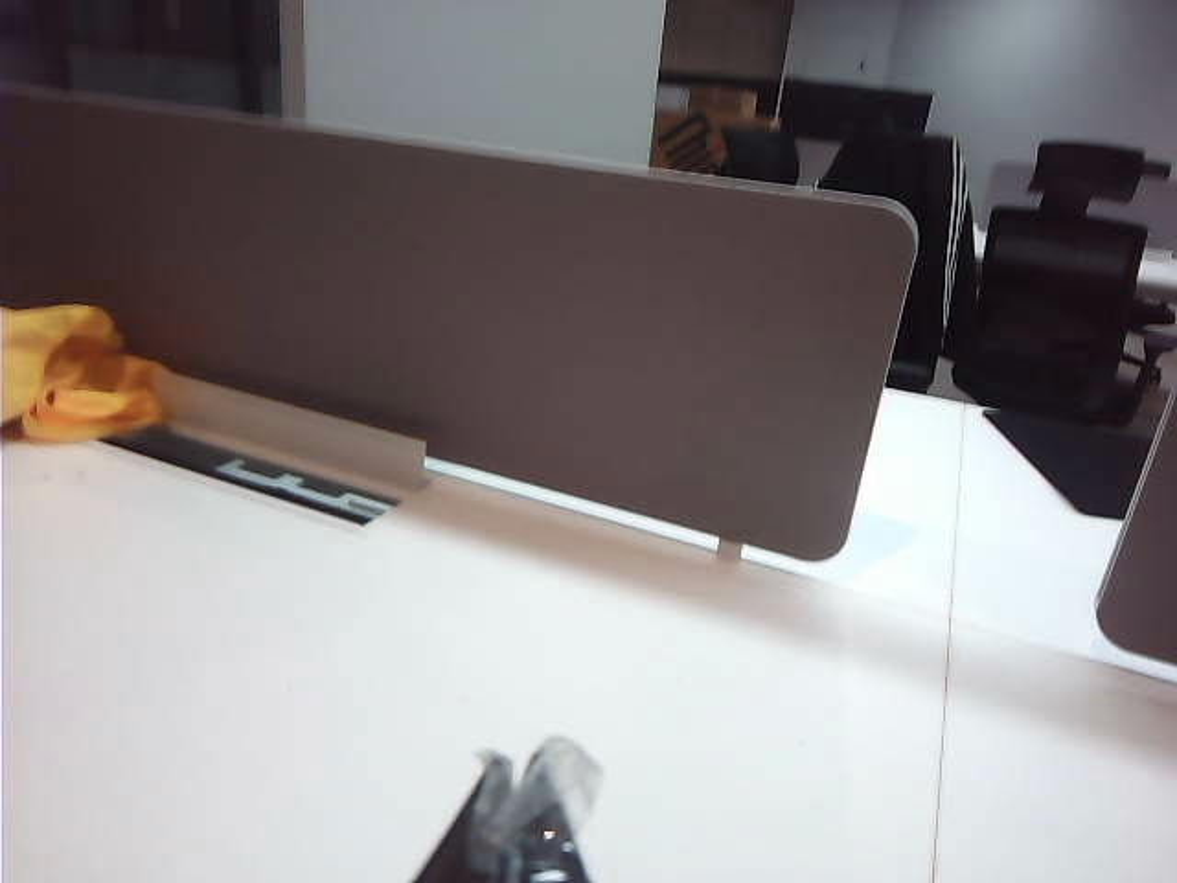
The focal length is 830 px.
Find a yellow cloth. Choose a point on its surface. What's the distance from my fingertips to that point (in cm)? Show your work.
Where the fingertips would meet: pixel (521, 764), depth ~ 9.6 cm
Yellow cloth: pixel (76, 387), depth ~ 93.0 cm
Forward = object depth - fingertip depth = 93.0 - 9.6 = 83.4 cm
Right of the fingertips ~ -57.0 cm
Down from the fingertips ~ -9.4 cm
Distance = sqrt(forward**2 + right**2 + down**2) = sqrt(83.4**2 + (-57.0)**2 + (-9.4)**2) = 101.5 cm
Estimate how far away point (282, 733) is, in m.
0.530
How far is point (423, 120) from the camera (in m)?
2.200
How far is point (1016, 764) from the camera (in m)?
0.574
